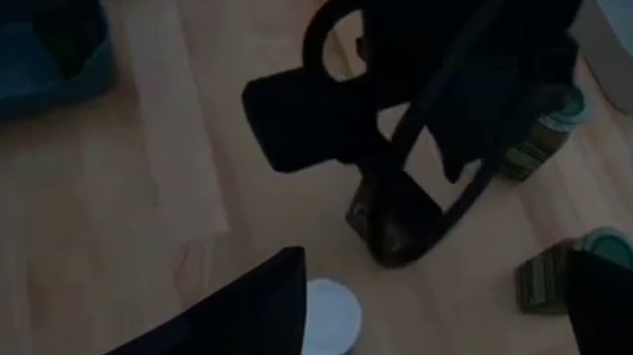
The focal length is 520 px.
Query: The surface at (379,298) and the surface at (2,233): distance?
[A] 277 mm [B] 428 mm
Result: A
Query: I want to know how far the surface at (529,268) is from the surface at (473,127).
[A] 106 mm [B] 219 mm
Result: B
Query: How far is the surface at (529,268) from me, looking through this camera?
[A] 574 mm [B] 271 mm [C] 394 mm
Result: C
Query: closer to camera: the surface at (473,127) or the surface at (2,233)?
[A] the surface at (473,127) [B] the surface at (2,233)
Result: A
